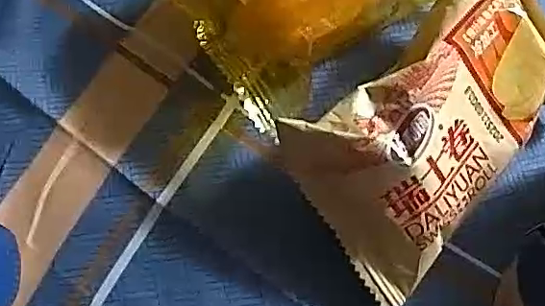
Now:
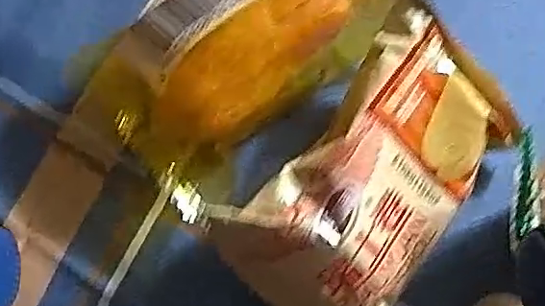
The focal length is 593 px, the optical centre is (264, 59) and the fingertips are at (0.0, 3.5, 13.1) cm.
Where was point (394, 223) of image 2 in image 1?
[460, 154]
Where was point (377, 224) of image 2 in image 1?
[445, 151]
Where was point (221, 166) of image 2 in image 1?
[294, 83]
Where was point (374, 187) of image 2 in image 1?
[445, 115]
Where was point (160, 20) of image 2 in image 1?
out of view
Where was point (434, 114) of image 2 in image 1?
[506, 53]
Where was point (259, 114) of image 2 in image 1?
[335, 36]
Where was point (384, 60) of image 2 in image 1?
out of view
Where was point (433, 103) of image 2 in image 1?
[505, 42]
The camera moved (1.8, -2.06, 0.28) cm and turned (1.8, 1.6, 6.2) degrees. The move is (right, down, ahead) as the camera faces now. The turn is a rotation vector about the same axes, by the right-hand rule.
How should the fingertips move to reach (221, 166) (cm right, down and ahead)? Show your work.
Match in image 1: (294, 83)
Lens distortion: small
Without the rotation = (294, 83) rotated by (-1.8, -1.6, -6.2) degrees = (281, 99)
Shift in y = 99 - 166 = -67 px
Pixels from centre = 99 - 59 = 40 px
Depth = (focal length * move down - pixels from centre * move ahead) / shift = (593 * (-2.06) - 40 * 0.28) / (-67) = (-1221.58 - 11.2) / (-67) = -1232.78 / (-67) = 18.4 cm
Right of the camera = (x - centre x) * depth / focal length = (221 - 264) * 18.4 / 593 = -1.3 cm
Down from the camera = (y - centre y) * depth / focal length = (166 - 59) * 18.4 / 593 = 3.3 cm
Offset = (right, down, depth) - fingertips = (-1.3, 3.3, 18.4) - (0.0, 3.5, 13.1) = (-1.3, -0.2, 5.3) cm
Would the fingertips close on that exact spot? no
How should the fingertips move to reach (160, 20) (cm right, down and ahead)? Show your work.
Match in image 1: out of view, so can't triangulate
Depth ≈ 17.3 cm
Right of the camera = (x - centre x) * depth / focal length = (160 - 264) * 17.3 / 593 = -3.0 cm
Down from the camera = (y - centre y) * depth / focal length = (20 - 59) * 17.3 / 593 = -1.1 cm
Offset = (right, down, depth) - fingertips = (-3.0, -1.1, 17.3) - (0.0, 3.5, 13.1) = (-3.0, -4.6, 4.2) cm
Would the fingertips close on that exact spot? no
